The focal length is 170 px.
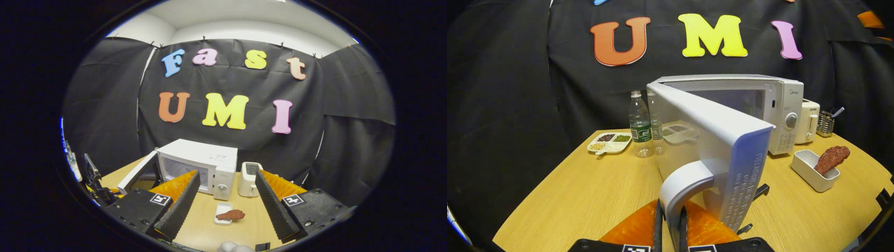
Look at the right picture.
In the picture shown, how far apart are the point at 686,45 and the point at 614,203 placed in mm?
782

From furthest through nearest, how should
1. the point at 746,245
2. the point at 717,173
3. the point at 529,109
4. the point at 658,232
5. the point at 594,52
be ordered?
the point at 594,52 → the point at 529,109 → the point at 717,173 → the point at 658,232 → the point at 746,245

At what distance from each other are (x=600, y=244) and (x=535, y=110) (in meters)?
0.840

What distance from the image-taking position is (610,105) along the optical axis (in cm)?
77.8

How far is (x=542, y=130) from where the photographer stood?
0.653 metres

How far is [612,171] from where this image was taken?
1.396ft

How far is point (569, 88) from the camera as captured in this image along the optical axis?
2.419 feet

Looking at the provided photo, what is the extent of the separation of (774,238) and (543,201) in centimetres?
49.3

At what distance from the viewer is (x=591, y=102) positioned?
2.508 feet

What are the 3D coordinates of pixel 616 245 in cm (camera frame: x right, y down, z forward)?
(-2.9, 7.0, 6.4)

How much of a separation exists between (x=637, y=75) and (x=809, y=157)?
0.774 m

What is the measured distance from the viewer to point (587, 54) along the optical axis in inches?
27.34

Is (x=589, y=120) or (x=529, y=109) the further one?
(x=589, y=120)

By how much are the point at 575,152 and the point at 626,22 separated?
0.717 metres

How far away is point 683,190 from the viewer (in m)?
0.107

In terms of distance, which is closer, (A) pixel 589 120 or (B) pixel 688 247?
(B) pixel 688 247

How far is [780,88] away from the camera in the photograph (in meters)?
0.348

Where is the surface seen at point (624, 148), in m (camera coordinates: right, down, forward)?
(-0.154, 0.085, 0.544)

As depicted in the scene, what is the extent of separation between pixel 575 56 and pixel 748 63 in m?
0.882

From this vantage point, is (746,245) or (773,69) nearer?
(746,245)

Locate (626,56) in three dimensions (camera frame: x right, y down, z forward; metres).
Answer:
(-0.208, -0.378, 0.726)

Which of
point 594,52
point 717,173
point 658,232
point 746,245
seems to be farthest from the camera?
point 594,52

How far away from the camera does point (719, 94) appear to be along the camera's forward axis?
1.478ft
